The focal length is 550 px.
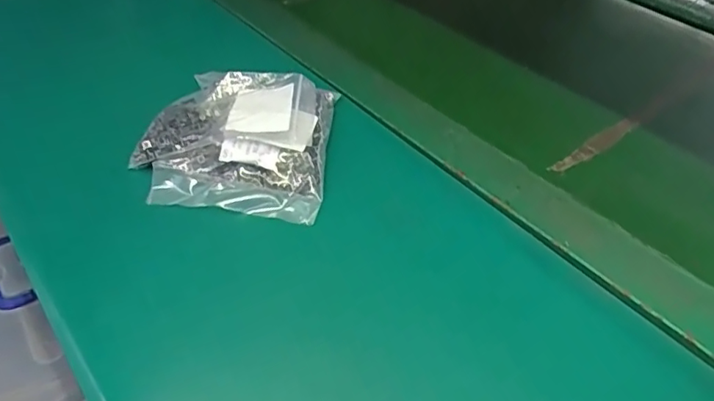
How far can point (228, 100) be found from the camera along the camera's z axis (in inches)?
18.47

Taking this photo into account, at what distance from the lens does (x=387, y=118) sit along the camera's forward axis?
51.7cm

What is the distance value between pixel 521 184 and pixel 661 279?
0.122m

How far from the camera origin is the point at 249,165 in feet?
1.411

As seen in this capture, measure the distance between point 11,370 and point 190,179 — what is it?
51.0 centimetres

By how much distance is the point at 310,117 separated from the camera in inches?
18.17

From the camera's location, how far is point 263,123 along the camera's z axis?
1.445ft

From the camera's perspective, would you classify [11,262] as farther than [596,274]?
Yes

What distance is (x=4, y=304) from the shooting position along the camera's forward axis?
77.6cm

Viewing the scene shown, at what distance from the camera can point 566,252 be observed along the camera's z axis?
0.392 m

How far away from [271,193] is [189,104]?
0.119 metres

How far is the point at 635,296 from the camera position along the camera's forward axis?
14.36 inches

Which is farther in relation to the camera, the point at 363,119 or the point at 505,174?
the point at 363,119

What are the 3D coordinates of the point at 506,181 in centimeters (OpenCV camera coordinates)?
(12.2, -1.6, 45.1)

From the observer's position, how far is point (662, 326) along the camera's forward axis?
0.351 m

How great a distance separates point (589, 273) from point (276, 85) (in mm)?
291

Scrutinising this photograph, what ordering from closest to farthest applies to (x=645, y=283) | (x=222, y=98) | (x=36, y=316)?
1. (x=645, y=283)
2. (x=222, y=98)
3. (x=36, y=316)

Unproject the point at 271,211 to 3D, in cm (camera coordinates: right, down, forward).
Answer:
(-6.5, 0.9, 41.9)

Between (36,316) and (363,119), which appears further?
(36,316)

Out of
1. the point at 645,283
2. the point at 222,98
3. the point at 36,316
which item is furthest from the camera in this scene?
the point at 36,316

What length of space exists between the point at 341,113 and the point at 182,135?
0.471ft

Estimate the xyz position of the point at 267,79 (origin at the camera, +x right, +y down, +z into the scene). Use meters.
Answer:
(-0.078, -0.106, 0.484)
